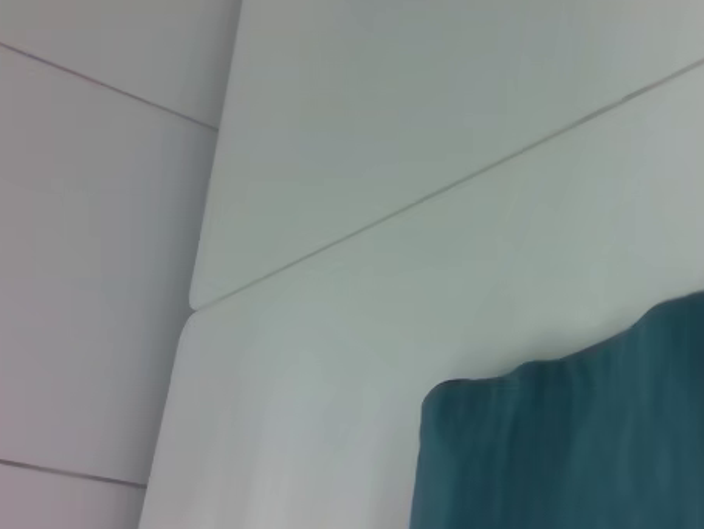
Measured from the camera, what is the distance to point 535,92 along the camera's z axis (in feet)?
1.761

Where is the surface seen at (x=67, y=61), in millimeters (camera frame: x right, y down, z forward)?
(-282, -203, 960)

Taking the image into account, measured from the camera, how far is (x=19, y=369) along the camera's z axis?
34.27 inches

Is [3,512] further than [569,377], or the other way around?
[3,512]

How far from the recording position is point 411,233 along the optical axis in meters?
0.609

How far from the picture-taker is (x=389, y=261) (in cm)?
62.4

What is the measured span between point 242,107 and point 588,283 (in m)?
0.600

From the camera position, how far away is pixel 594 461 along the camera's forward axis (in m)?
0.403

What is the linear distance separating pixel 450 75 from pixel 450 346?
198 millimetres

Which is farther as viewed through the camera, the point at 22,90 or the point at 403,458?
the point at 22,90

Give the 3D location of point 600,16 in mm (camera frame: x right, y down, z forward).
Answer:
(135, -135, 505)

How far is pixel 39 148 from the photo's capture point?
3.041ft

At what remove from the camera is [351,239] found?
0.681m

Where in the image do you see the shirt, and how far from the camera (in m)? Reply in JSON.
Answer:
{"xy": [647, 487], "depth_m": 0.372}

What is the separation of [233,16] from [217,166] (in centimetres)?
20.3

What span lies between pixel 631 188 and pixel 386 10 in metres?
0.359

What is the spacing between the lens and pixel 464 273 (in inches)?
21.44

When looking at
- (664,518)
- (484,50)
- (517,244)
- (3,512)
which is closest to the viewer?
(664,518)
